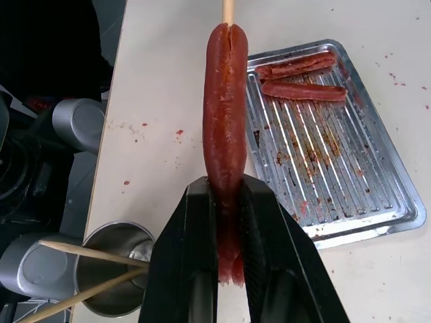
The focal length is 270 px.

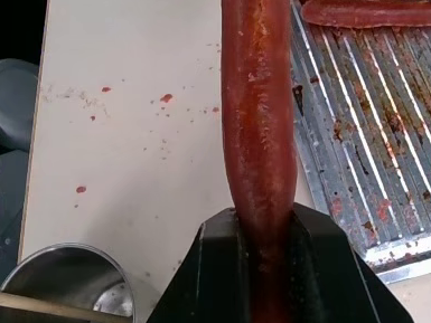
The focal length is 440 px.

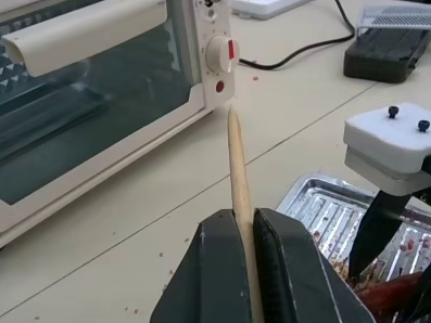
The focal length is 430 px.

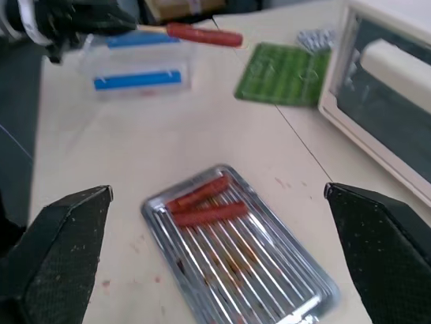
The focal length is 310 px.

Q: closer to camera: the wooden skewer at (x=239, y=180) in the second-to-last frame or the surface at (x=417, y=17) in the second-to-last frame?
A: the wooden skewer at (x=239, y=180) in the second-to-last frame
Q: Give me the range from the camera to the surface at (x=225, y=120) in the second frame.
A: roughly 9.1 centimetres
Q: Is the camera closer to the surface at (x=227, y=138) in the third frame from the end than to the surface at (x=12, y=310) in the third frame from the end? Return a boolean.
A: true
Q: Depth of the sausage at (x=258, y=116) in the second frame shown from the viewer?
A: roughly 8.7 centimetres
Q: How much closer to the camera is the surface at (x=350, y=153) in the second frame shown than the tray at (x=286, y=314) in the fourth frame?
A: 4.7 centimetres
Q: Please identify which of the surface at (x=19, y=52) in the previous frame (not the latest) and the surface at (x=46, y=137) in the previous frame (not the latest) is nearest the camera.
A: the surface at (x=19, y=52) in the previous frame (not the latest)
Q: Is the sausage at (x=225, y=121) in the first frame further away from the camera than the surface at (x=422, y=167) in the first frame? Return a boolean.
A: false
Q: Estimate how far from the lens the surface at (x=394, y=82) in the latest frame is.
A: roughly 31.1 centimetres
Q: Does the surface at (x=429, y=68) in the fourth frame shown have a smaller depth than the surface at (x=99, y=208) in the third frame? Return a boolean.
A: true
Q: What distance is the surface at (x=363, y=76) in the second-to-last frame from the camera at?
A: roughly 56.7 centimetres
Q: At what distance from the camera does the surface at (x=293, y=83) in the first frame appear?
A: roughly 29.1 centimetres
